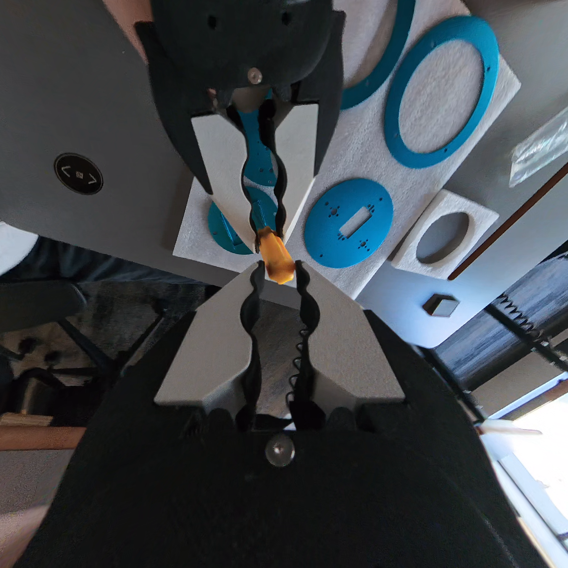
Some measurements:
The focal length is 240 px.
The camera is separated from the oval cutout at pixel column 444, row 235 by 35.9 cm.
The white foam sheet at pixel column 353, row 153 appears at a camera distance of 25.5 cm.
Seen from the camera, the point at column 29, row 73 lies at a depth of 17.2 cm.
